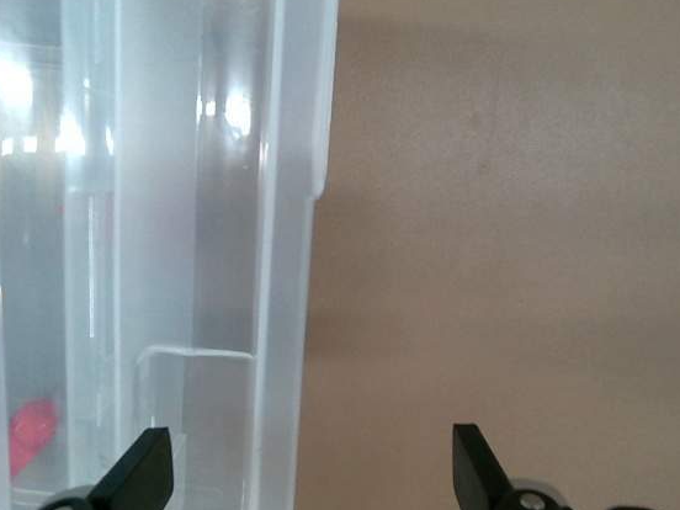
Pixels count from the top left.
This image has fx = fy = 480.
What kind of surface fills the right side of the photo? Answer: A plain brown surface
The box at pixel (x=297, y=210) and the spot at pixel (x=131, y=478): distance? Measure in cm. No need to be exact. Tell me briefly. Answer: Straight line: 9 cm.
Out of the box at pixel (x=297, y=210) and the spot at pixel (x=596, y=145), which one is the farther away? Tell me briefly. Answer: Probably the spot at pixel (x=596, y=145).
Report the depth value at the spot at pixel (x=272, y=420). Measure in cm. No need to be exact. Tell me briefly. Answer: Depth: 17 cm.
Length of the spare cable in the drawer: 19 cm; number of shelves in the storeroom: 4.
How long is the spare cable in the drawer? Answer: The spare cable in the drawer is 19 cm long.
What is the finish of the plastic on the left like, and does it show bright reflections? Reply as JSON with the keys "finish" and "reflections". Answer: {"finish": "smooth and translucent", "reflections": true}
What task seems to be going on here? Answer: The gripper seems to be working at a clear plastic bin, perhaps to reach something inside it, but the exact task isn't clear.
